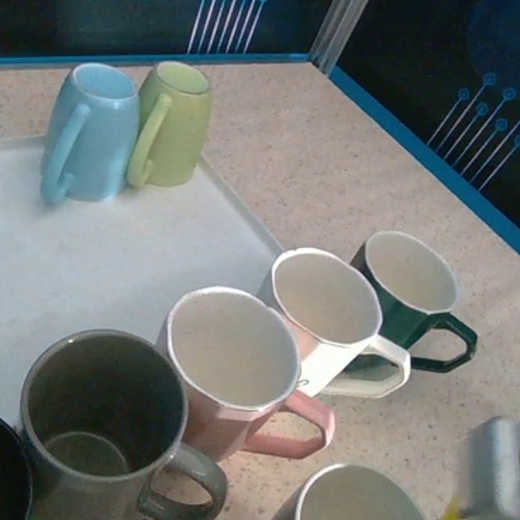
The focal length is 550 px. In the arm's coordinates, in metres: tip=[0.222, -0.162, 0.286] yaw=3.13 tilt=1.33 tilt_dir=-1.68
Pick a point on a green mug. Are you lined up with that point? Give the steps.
Green mug: at (171, 124)
Spot straight below the gripper: below the image
Gap right in the image ≈ -0.006 m
Gap up in the image ≈ 0.404 m
Image right, in the arm's axes = (cos(yaw), sin(yaw)) = (cos(3.13), sin(3.13)) = (-1.000, 0.012)
Image up, in the arm's axes = (-sin(yaw), cos(yaw)) = (-0.012, -1.000)
Move = gap right × image right + gap up × image up = -0.006 × (-1.000, 0.012) + 0.404 × (-0.012, -1.000) = (0.001, -0.404) m
Goal = tip + move = (0.222, -0.162) + (0.001, -0.404) = (0.223, -0.566) m
Distance to move = √(0.001² + (-0.404)²) = 0.404 m
Lined up (within 0.02 m)? 0.404 ≥ 0.02, so no
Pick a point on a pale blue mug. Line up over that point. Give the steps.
Pale blue mug: at (89, 133)
Spot straight below the gripper: below the image
Gap right in the image ≈ -0.071 m
Gap up in the image ≈ 0.352 m
Image right, in the arm's axes = (cos(yaw), sin(yaw)) = (cos(3.13), sin(3.13)) = (-1.000, 0.012)
Image up, in the arm's axes = (-sin(yaw), cos(yaw)) = (-0.012, -1.000)
Move = gap right × image right + gap up × image up = -0.071 × (-1.000, 0.012) + 0.352 × (-0.012, -1.000) = (0.067, -0.353) m
Goal = tip + move = (0.222, -0.162) + (0.067, -0.353) = (0.289, -0.515) m
Distance to move = √(0.067² + (-0.353)²) = 0.359 m
Already lined up (within 0.02 m)? 0.359 ≥ 0.02, so no
